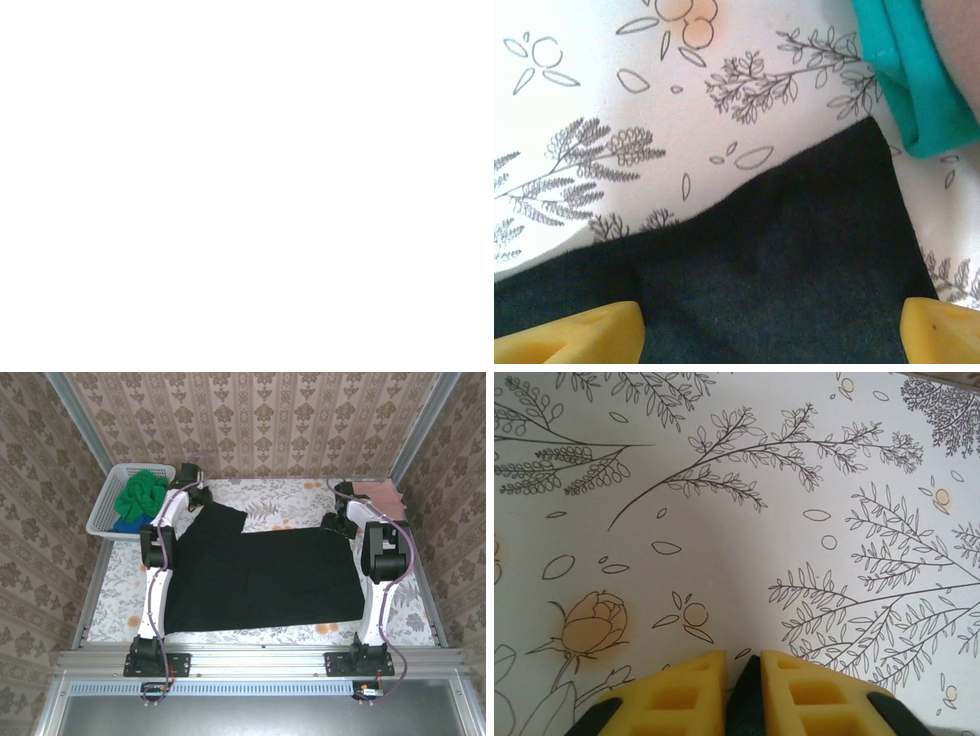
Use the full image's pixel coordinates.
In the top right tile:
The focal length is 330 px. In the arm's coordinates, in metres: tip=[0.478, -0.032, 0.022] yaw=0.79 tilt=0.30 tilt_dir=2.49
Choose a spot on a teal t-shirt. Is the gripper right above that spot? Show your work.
Teal t-shirt: at (902, 62)
Going straight down, the gripper lands at: (773, 305)
Offset right in the image ≈ 0.029 m
Offset up in the image ≈ 0.065 m
Image right, in the arm's axes = (cos(yaw), sin(yaw)) = (cos(0.79), sin(0.79)) = (0.704, 0.710)
Image up, in the arm's axes = (-sin(yaw), cos(yaw)) = (-0.710, 0.704)
Move = offset right × image right + offset up × image up = 0.029 × (0.704, 0.710) + 0.065 × (-0.710, 0.704) = (-0.026, 0.066) m
New position = tip + move = (0.478, -0.032) + (-0.026, 0.066) = (0.452, 0.034) m
Length of the move = √((-0.026)² + 0.066²) = 0.071 m
Lined up (within 0.02 m)? 0.071 ≥ 0.02, so no
